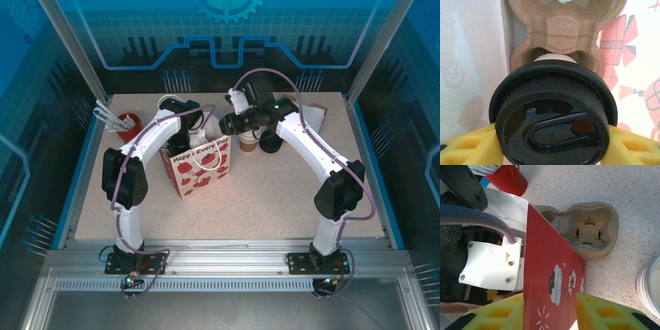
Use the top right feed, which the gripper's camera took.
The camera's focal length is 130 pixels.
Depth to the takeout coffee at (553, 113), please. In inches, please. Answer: 2.9in.
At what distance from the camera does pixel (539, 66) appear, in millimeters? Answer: 74mm.
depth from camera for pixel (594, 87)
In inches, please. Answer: 3.1in.
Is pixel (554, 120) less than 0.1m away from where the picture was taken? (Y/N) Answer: Y.
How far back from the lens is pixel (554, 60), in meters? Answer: 0.079m.
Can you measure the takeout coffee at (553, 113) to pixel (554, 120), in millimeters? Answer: 4mm.
